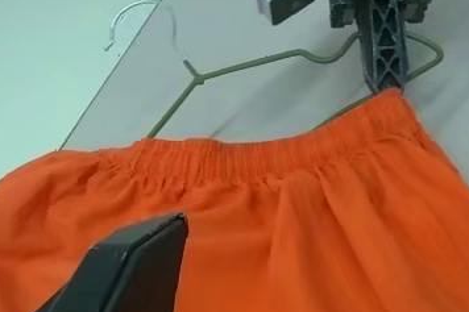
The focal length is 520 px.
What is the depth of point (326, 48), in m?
0.430
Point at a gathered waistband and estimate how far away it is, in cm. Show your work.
Pixel: (384, 117)
Edge pixels: (133, 173), (414, 116)
Apparent span = √((414 - 133)² + (173 - 116)²) = 287 px
True span ≈ 18.4 cm
Depth = focal length · true span / apparent span = 520 · 18.4 / 287 = 33.3 cm
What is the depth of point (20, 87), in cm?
52.3
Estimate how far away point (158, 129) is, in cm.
41.5
